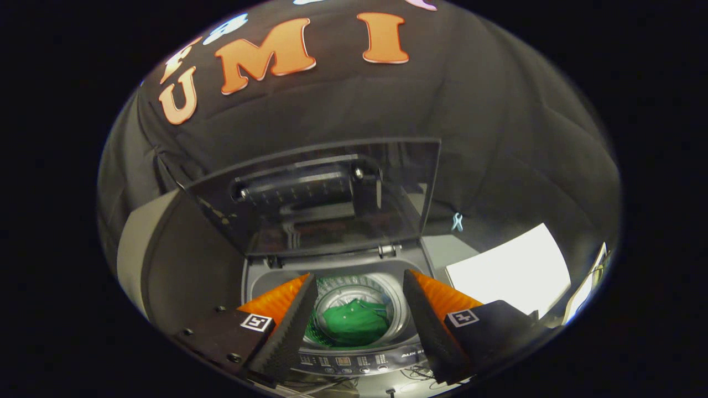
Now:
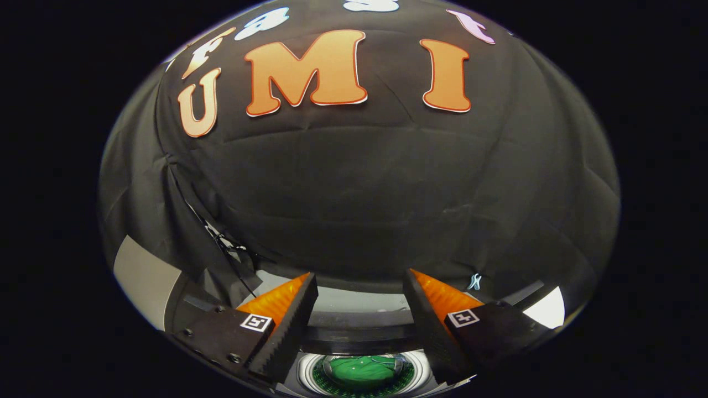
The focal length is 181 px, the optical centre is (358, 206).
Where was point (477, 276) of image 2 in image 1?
[458, 216]
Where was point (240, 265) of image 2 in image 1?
[237, 236]
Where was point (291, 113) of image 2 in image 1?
[257, 85]
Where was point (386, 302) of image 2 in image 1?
hidden
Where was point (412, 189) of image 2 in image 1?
[368, 129]
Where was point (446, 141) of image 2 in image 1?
[390, 85]
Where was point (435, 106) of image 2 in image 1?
[375, 61]
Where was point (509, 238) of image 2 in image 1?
[478, 173]
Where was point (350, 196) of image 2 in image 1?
[316, 141]
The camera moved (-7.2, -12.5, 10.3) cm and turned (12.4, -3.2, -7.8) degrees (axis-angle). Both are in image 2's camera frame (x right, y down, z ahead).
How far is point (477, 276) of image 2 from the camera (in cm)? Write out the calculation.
In image 1: (458, 216)
Lens distortion: too large to triangulate
Depth ≈ 93.6 cm
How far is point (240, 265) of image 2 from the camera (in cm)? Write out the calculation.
In image 1: (237, 236)
Lens distortion: too large to triangulate
Depth ≈ 109.7 cm
